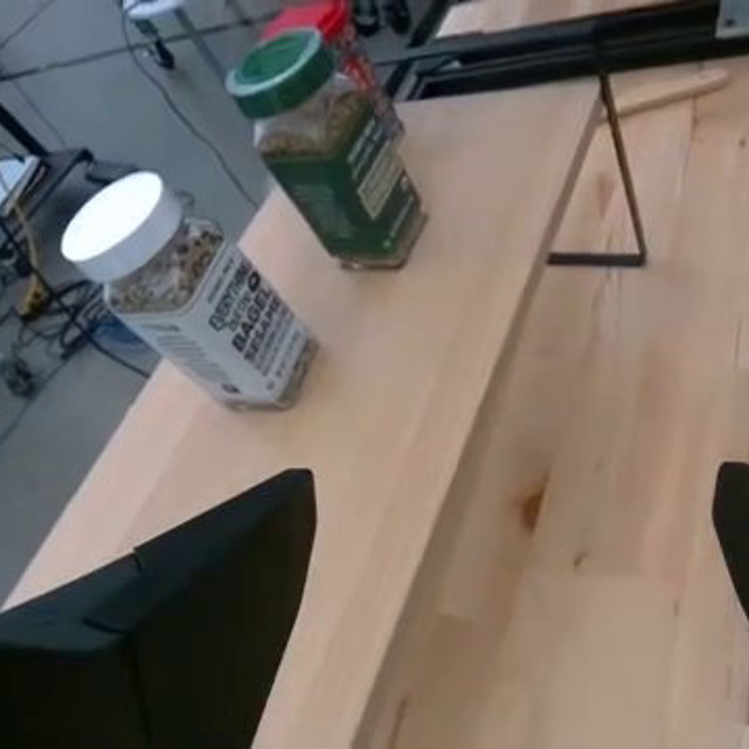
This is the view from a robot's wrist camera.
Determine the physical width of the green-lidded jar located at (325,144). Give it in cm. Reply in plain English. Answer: To fit around the green-lidded jar located at (325,144), the fingers should spread 5.4 cm.
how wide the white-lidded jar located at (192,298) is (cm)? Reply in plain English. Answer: In reality, the white-lidded jar located at (192,298) is 5.2 cm wide.
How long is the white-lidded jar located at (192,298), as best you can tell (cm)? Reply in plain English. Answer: Based on the photo, the length of the white-lidded jar located at (192,298) is estimated at 11.2 cm.
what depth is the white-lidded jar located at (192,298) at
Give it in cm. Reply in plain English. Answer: The distance from the camera to the white-lidded jar located at (192,298) is 25.5 cm.
